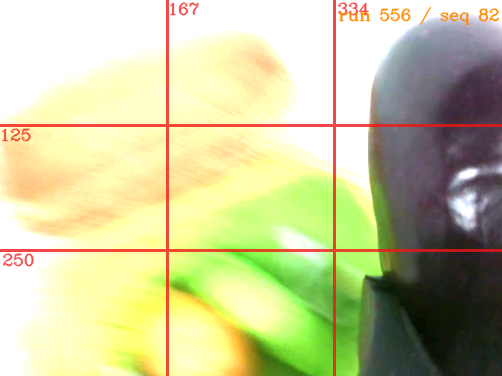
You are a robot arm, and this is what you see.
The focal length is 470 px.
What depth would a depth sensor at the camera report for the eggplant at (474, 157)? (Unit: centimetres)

8.2

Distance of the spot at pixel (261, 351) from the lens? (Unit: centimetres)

34.4

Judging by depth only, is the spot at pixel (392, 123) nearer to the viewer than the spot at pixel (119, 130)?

yes

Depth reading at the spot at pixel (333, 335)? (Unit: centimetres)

35.4

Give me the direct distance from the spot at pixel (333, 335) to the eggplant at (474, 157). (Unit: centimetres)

29.8

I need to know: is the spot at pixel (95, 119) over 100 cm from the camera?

no

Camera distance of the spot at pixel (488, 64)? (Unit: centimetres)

8.5

